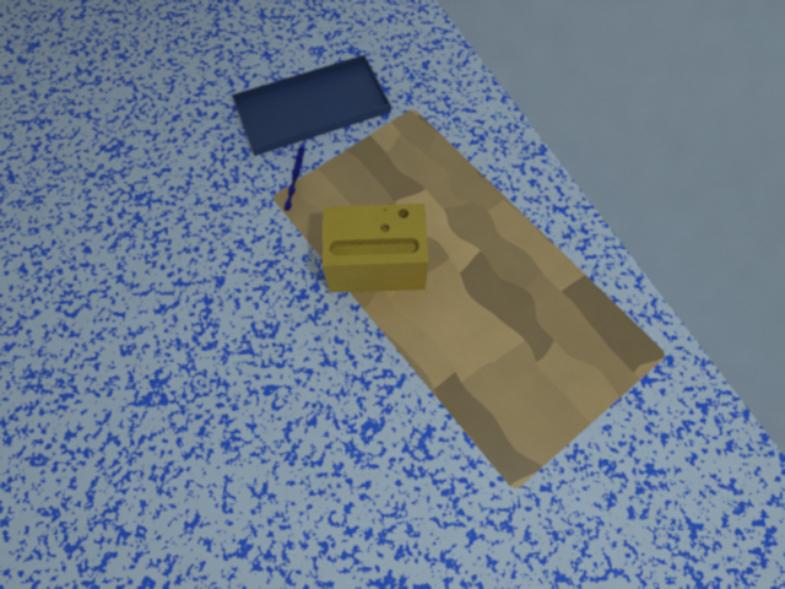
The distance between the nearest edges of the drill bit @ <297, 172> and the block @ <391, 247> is 6.7 cm.
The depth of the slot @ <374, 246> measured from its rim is 1.4 cm.
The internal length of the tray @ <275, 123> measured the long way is 20.0 cm.
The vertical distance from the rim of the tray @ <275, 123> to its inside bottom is 1.4 cm.
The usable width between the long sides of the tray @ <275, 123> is 9.9 cm.
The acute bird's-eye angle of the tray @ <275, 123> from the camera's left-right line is 22 degrees.
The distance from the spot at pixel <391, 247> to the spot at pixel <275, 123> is 29.4 cm.
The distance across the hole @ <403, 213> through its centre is 1.3 cm.
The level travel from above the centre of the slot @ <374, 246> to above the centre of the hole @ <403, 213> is 5.5 cm.
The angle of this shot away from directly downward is 23 degrees.
